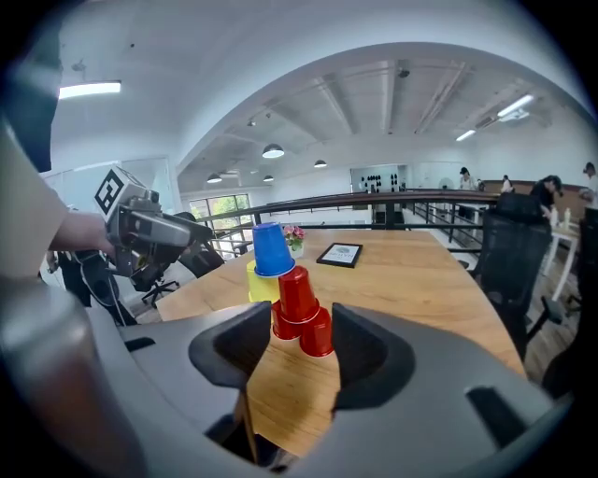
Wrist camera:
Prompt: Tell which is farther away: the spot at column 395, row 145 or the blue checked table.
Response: not in view

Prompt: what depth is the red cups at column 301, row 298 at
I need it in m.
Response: 0.20

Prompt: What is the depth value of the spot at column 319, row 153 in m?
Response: 5.41

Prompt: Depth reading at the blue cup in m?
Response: 0.21

